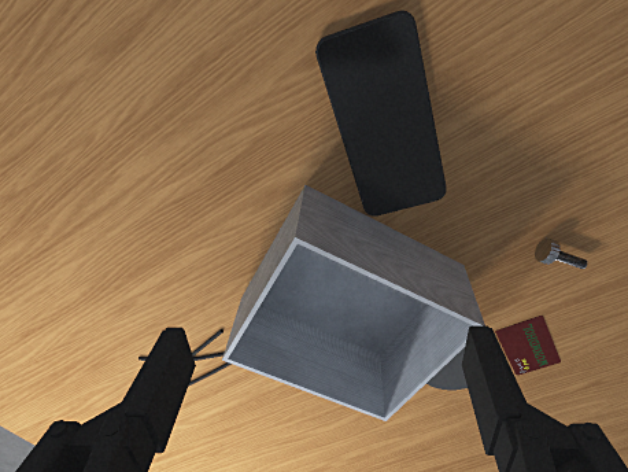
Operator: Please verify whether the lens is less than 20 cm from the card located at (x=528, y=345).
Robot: no
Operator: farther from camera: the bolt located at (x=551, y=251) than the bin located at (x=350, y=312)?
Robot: no
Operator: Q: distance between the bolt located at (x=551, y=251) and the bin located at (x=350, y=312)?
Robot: approximately 21.1 cm
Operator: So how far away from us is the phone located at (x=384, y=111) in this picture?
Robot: approximately 35.8 cm
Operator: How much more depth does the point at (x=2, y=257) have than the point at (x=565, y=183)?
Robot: approximately 9.1 cm
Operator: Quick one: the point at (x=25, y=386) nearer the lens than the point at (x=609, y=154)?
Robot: no
